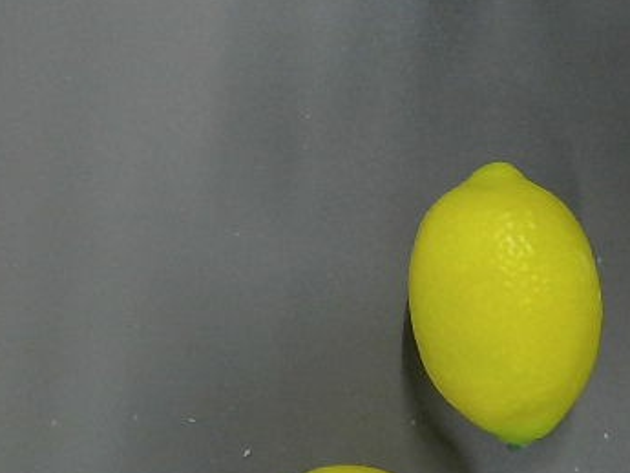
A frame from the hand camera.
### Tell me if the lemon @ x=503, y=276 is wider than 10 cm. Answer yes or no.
No

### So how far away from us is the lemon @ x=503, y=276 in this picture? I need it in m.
The depth is 0.265 m.

